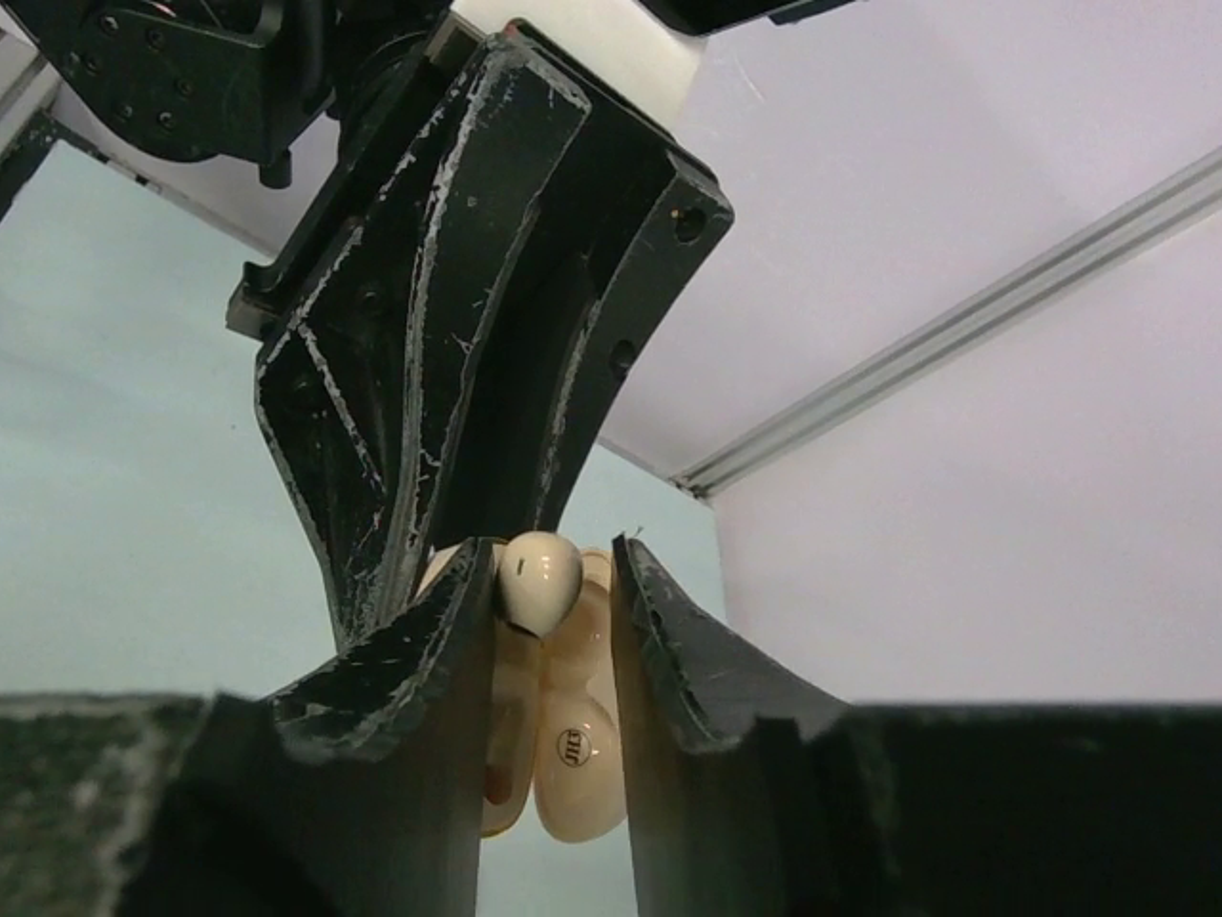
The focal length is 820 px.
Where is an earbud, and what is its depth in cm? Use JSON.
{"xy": [541, 564], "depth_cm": 13.7}
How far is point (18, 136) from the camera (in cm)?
56.0
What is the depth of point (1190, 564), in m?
0.562
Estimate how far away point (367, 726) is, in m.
0.068
